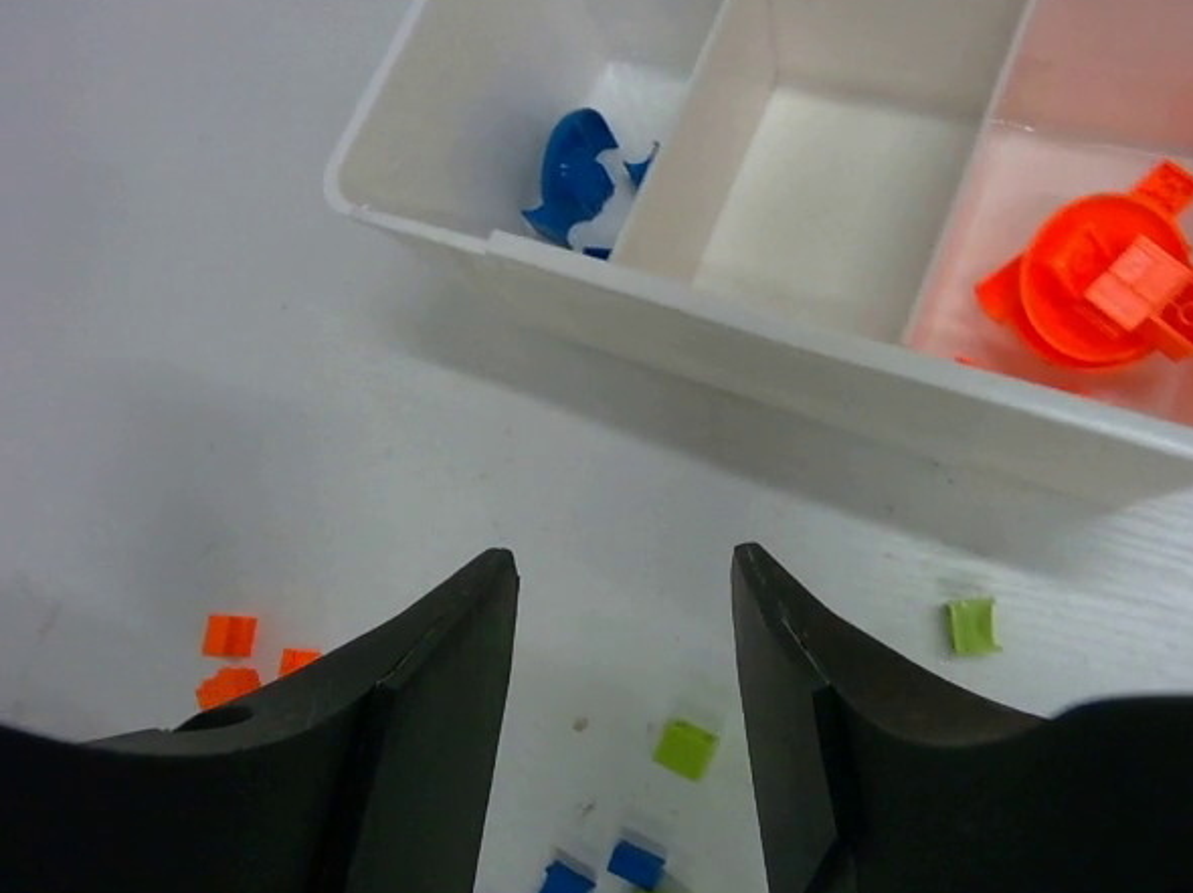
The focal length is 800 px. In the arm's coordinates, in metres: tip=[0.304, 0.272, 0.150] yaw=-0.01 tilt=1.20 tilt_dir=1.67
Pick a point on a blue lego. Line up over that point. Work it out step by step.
Blue lego: at (635, 863)
Spot straight below the gripper: (741, 631)
Error right in the image ≈ -0.036 m
Error up in the image ≈ -0.071 m
Image right, in the arm's axes = (cos(yaw), sin(yaw)) = (cos(-0.01), sin(-0.01)) = (1.000, -0.010)
Image up, in the arm's axes = (-sin(yaw), cos(yaw)) = (0.010, 1.000)
Move = error right * image right + error up * image up = -0.036 * (1.000, -0.010) + (-0.071) * (0.010, 1.000) = (-0.037, -0.071) m
Goal = tip + move = (0.304, 0.272) + (-0.037, -0.071) = (0.267, 0.201) m
Length of the move = sqrt((-0.037)^2 + (-0.071)^2) = 0.080 m
Already lined up (within 0.02 m)? 0.080 >= 0.02, so no
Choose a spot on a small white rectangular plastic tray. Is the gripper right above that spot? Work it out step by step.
Small white rectangular plastic tray: at (874, 132)
Spot straight below the gripper: (741, 631)
Error right in the image ≈ 0.060 m
Error up in the image ≈ 0.176 m
Image right, in the arm's axes = (cos(yaw), sin(yaw)) = (cos(-0.01), sin(-0.01)) = (1.000, -0.010)
Image up, in the arm's axes = (-sin(yaw), cos(yaw)) = (0.010, 1.000)
Move = error right * image right + error up * image up = 0.060 * (1.000, -0.010) + 0.176 * (0.010, 1.000) = (0.062, 0.175) m
Goal = tip + move = (0.304, 0.272) + (0.062, 0.175) = (0.366, 0.447) m
Length of the move = sqrt(0.062^2 + 0.175^2) = 0.186 m
Lined up (within 0.02 m)? 0.186 >= 0.02, so no
